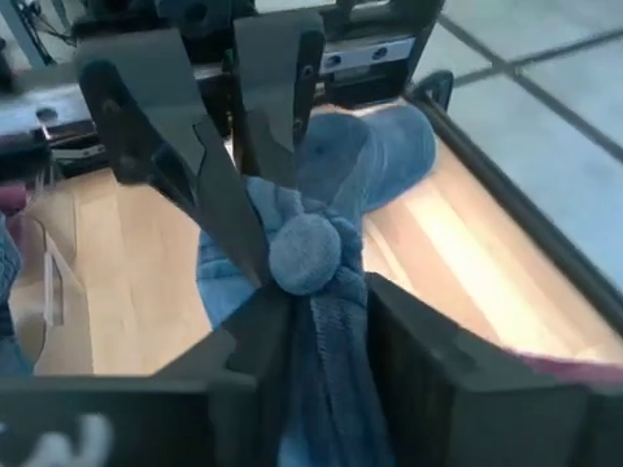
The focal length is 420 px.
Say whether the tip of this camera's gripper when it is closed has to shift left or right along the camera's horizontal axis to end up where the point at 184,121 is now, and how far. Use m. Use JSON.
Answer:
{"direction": "left", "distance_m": 0.041}

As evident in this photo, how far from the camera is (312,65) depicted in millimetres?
143

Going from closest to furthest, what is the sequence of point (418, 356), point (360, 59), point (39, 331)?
point (418, 356) < point (360, 59) < point (39, 331)

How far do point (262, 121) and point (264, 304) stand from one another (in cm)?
6.4

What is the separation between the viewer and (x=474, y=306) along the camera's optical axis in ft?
1.410

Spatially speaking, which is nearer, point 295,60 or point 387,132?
point 295,60

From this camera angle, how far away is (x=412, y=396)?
7.8 centimetres

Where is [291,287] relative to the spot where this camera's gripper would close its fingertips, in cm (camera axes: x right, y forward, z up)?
(-0.7, -1.7, 0.7)

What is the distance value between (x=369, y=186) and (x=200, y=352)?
0.431m

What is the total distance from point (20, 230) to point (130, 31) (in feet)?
1.006

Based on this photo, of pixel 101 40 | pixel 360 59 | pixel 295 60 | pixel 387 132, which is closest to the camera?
pixel 101 40

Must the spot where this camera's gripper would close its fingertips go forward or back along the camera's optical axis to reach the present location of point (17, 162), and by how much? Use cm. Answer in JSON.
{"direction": "forward", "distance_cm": 3.3}

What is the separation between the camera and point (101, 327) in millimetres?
420

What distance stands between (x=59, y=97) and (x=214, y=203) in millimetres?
64

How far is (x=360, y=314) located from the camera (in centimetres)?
9.5

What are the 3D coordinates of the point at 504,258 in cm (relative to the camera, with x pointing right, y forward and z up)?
(20.5, 46.3, -2.7)

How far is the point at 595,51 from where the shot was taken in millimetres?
2305

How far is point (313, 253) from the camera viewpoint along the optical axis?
0.093 metres

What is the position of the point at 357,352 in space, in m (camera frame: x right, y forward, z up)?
(0.010, 0.092, -0.026)

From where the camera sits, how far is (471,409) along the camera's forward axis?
0.059 metres

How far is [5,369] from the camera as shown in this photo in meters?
0.244

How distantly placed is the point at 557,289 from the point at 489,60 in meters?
2.190

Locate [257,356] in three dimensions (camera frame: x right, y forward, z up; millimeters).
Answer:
(-9, 66, -19)

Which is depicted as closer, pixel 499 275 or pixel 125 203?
pixel 499 275

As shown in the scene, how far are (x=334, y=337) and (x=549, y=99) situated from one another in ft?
7.754

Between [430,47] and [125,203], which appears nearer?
[125,203]

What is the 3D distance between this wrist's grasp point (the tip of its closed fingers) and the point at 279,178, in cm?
3.8
